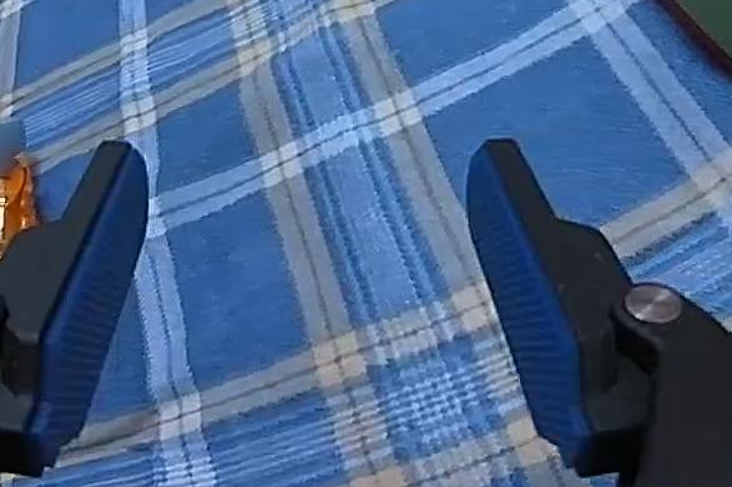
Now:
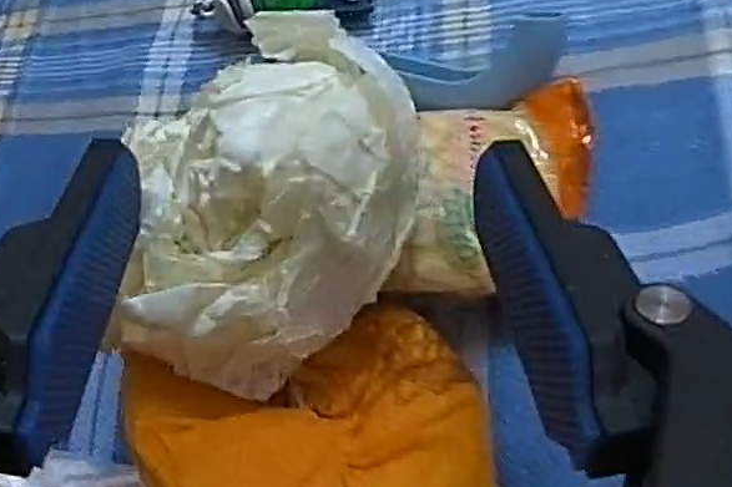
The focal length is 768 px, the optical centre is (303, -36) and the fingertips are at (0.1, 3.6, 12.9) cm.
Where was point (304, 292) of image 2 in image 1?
out of view
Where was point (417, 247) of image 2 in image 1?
out of view
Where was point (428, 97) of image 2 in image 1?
out of view
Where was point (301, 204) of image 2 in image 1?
out of view
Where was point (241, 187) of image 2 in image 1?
out of view
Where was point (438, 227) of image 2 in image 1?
out of view
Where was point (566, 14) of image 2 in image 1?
[48, 121]
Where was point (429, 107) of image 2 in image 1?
out of view
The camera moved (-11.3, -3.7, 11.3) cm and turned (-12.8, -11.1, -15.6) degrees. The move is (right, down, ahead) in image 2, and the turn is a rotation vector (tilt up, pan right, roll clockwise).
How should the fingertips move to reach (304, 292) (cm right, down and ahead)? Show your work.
Same point in image 1: out of view, so can't triangulate
Depth ~ 11.1 cm
Right of the camera ~ 0.0 cm
Down from the camera ~ 5.1 cm
Offset = (right, down, depth) - fingertips = (0.0, 5.1, 11.1) - (0.1, 3.6, 12.9) = (-0.1, 1.5, -1.8) cm
Between the fingers? yes
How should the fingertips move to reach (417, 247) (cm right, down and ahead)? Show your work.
Same point in image 1: out of view, so can't triangulate
Depth ~ 13.8 cm
Right of the camera ~ 2.2 cm
Down from the camera ~ 5.4 cm
Offset = (right, down, depth) - fingertips = (2.2, 5.4, 13.8) - (0.1, 3.6, 12.9) = (2.1, 1.8, 0.9) cm
Between the fingers? no
